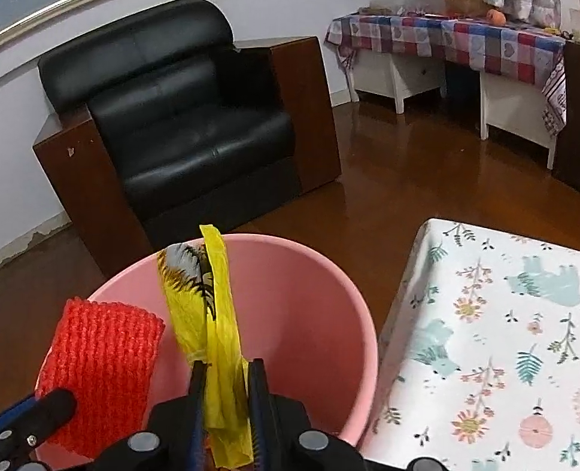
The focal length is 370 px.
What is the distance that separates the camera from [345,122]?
183.1 cm

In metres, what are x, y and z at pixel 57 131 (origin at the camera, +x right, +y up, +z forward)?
(-0.592, 0.295, 0.804)

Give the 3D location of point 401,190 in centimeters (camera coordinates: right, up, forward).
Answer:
(39.5, 16.5, 125.9)

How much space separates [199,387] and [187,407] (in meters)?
0.010

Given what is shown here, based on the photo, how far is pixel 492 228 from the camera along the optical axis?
1021mm

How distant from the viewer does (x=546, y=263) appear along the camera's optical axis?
237 mm

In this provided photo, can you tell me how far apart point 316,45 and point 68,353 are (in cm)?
110.2

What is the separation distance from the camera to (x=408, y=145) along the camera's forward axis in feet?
5.015

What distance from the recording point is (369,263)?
39.10 inches

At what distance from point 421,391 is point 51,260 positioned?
1.573 metres

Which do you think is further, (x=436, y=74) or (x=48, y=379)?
(x=436, y=74)

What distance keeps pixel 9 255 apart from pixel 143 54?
3.806 feet

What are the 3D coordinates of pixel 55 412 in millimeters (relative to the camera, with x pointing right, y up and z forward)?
(-109, -82, 133)

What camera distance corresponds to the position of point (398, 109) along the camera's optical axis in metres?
1.827

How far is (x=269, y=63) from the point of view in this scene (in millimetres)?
1018

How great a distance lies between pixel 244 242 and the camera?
0.274m

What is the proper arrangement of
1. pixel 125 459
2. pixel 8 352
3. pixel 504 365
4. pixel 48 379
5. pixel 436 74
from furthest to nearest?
1. pixel 436 74
2. pixel 8 352
3. pixel 504 365
4. pixel 48 379
5. pixel 125 459

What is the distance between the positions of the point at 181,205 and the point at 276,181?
1.059 feet

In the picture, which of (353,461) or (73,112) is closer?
(353,461)

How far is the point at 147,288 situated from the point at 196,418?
0.220m

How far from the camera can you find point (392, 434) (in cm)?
16.8

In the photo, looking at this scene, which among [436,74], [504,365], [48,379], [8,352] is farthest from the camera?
[436,74]
